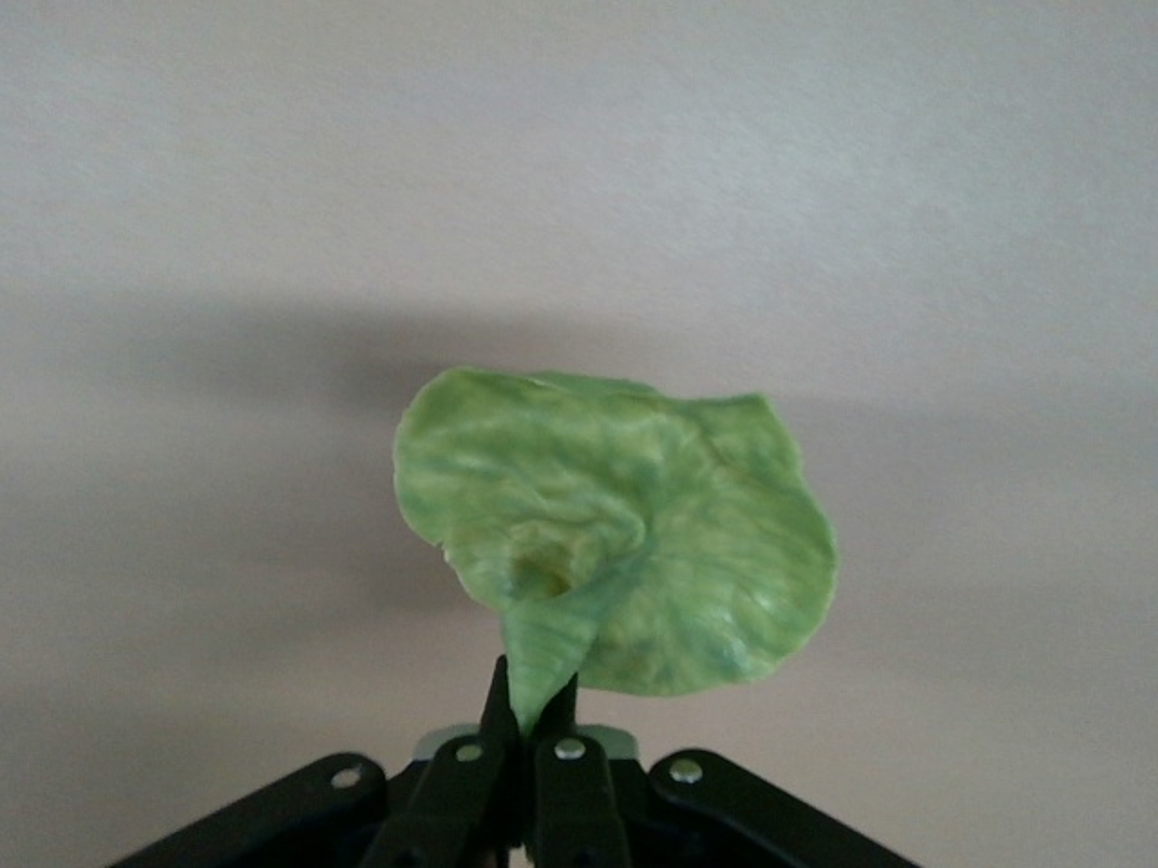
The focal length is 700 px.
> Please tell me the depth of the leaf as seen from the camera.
Around 14.9 cm.
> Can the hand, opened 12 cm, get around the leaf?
Yep.
